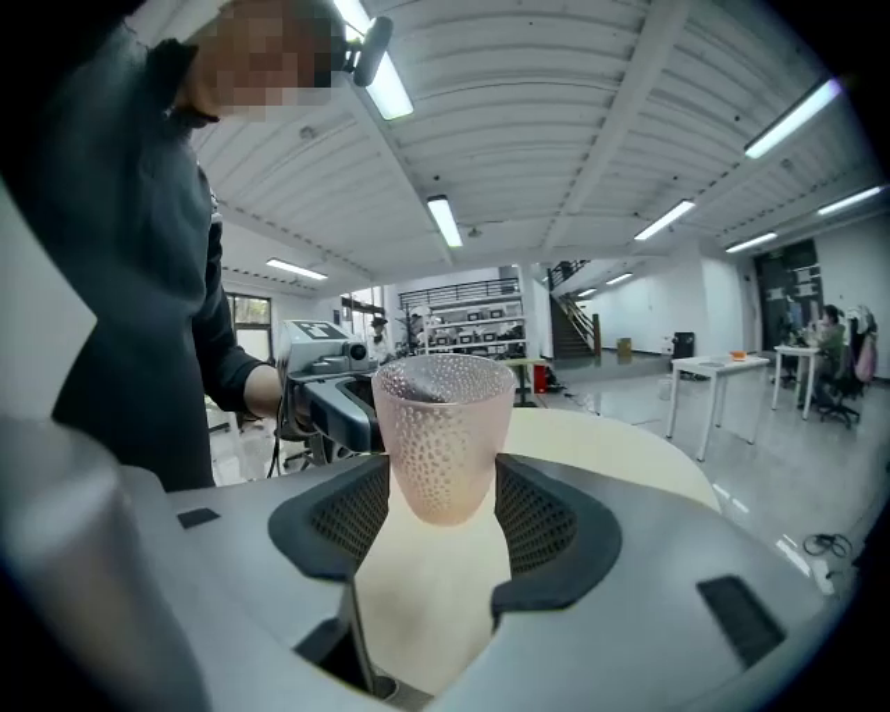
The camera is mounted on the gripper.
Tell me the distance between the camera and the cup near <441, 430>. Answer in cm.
around 9.3 cm
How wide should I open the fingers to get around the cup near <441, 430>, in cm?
around 6.2 cm
